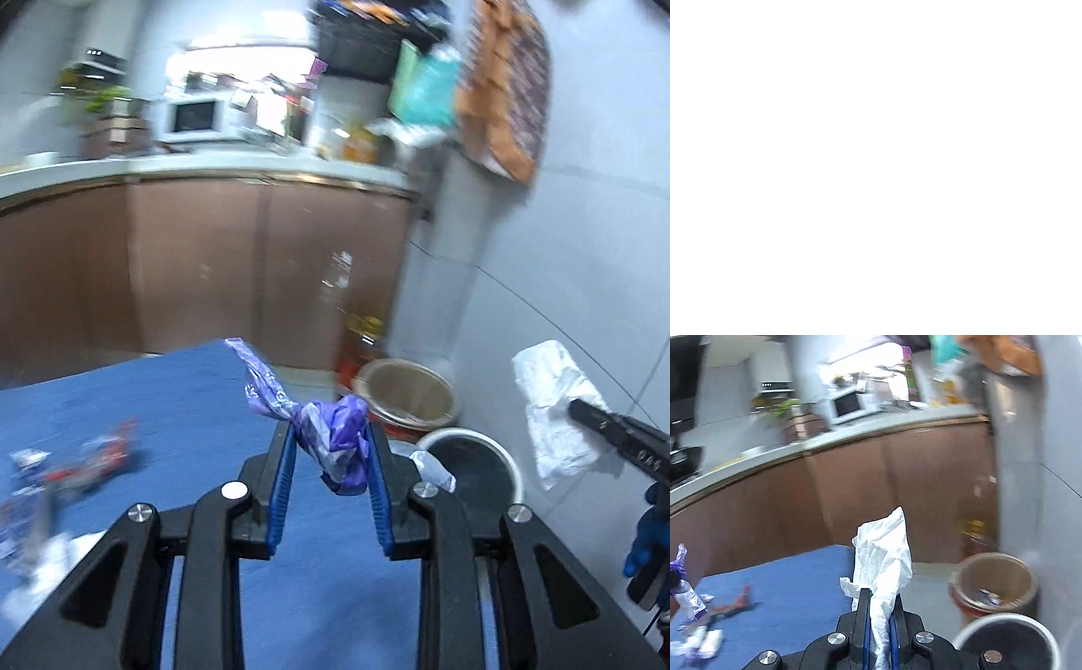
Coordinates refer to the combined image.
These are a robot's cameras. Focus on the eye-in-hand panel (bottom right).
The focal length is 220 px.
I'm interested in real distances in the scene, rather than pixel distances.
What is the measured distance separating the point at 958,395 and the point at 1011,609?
3.758 ft

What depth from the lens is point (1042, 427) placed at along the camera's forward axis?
0.466 meters

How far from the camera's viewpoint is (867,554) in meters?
0.126

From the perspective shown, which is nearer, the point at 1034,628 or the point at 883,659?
the point at 883,659

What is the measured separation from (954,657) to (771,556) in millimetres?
996

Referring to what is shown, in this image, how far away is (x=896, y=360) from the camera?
53.91 inches

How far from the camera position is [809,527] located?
113.6cm

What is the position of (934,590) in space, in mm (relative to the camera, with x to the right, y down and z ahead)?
(278, 410, 968)

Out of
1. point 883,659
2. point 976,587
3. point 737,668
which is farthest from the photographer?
point 976,587

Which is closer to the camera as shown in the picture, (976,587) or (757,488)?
(976,587)

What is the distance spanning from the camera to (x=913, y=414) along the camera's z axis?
33.03 inches

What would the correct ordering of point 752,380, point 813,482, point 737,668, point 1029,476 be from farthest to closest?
point 752,380 > point 813,482 > point 1029,476 > point 737,668

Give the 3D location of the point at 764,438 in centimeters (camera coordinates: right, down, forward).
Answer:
(-83.5, -51.1, 148.2)

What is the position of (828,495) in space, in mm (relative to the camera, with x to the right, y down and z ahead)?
(-257, -42, 1182)

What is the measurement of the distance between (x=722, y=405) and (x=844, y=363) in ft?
3.181

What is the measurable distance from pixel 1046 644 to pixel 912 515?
0.781 metres

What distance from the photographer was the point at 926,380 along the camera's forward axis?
1237mm

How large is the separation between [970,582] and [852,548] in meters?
0.427

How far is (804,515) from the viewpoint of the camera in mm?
1107

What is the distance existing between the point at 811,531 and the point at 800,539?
8.3 cm

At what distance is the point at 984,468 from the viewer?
31.38 inches

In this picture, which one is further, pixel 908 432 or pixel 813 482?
pixel 813 482

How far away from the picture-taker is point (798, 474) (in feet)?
3.561
